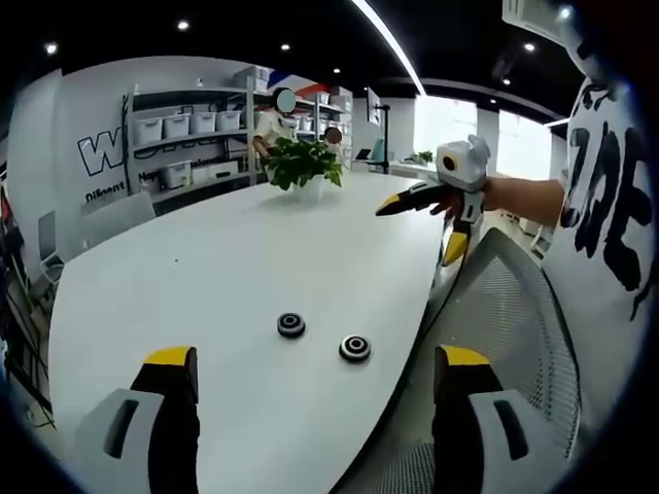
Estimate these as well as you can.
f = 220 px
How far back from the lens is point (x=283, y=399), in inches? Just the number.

8.6

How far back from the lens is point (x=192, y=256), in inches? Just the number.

20.6

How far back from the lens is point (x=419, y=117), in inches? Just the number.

172.6

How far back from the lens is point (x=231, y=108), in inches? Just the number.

95.4

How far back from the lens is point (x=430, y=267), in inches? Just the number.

19.3

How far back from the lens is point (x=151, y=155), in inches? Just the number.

70.0

